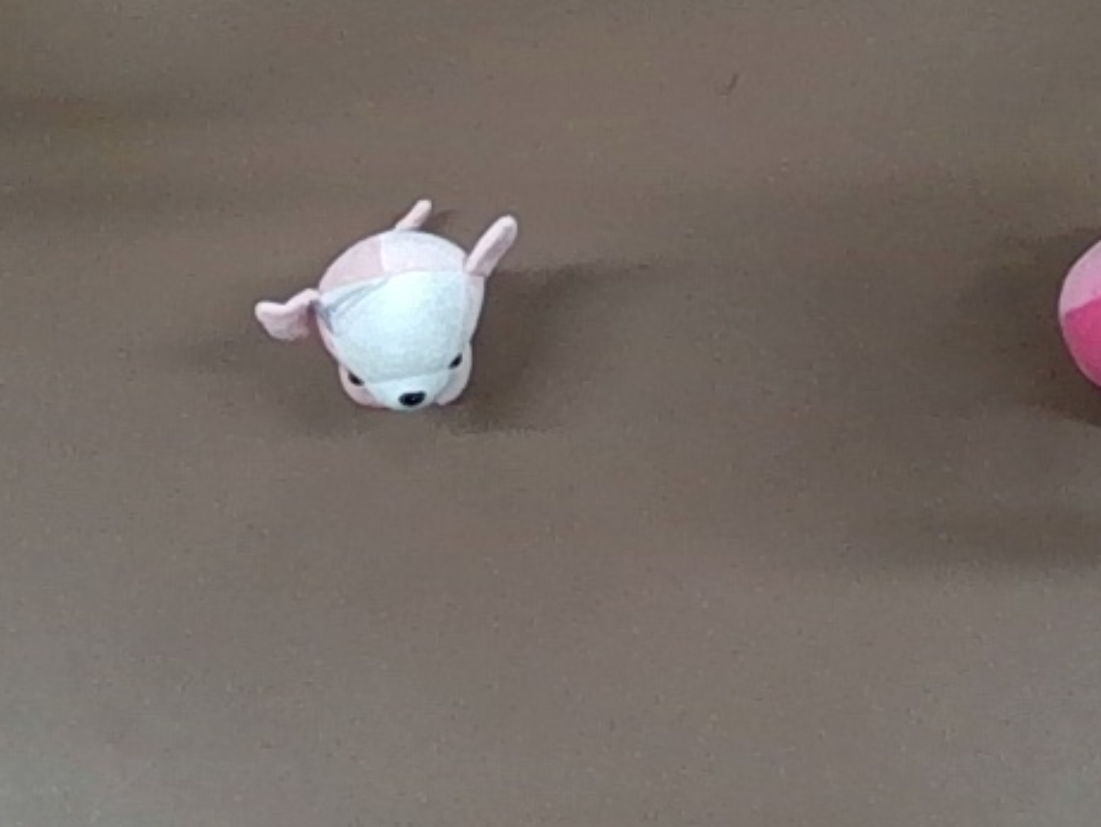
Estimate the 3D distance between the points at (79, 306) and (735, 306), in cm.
47.5
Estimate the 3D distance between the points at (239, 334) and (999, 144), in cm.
57.9
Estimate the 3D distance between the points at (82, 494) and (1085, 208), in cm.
74.7
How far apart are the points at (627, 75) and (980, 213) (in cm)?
28.3
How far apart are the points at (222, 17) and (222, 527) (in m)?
0.404
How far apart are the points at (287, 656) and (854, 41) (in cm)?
61.9
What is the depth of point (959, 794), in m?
1.011
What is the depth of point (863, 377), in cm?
111.2
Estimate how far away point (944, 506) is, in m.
1.076
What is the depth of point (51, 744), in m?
1.034
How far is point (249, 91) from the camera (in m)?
1.200
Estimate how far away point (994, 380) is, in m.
1.108
